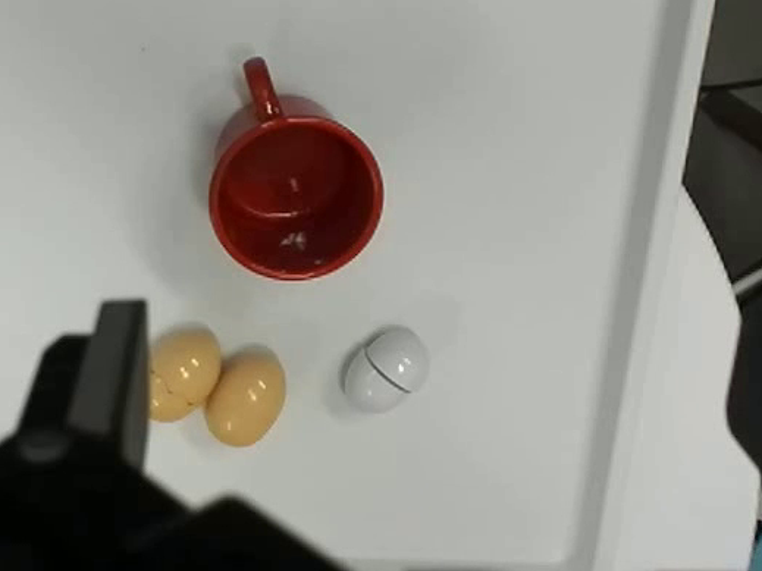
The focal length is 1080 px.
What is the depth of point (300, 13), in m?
0.613
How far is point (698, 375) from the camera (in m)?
0.691
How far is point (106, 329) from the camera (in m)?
0.145
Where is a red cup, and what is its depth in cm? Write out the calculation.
Position in the image: (294, 198)
Opposite edges: (221, 137), (360, 249)
Span in pixels = sqrt((360 - 221)^2 + (249 - 137)^2) = 179 px
Real span ≈ 9.8 cm
Distance from the camera = focal length * real span / span in pixels = 1080 * 9.8 / 179 = 59.1 cm
